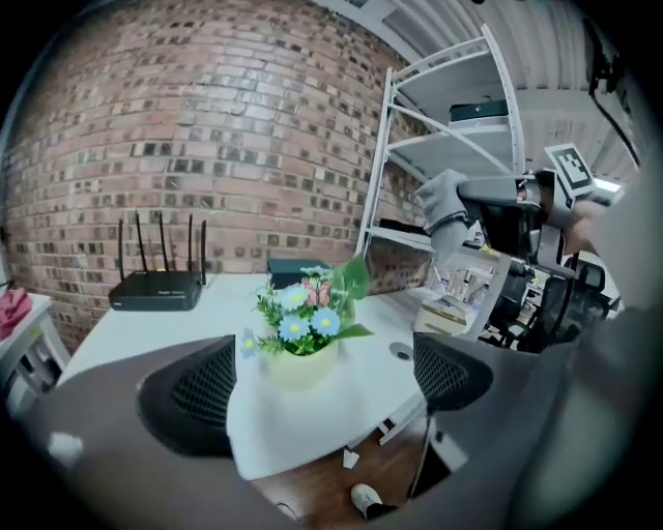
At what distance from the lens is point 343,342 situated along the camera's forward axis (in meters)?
0.331

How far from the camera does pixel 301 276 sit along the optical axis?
0.539 meters

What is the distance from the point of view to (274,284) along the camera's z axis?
1.623 ft

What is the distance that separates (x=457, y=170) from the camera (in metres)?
0.611

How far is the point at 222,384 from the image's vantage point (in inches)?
2.27
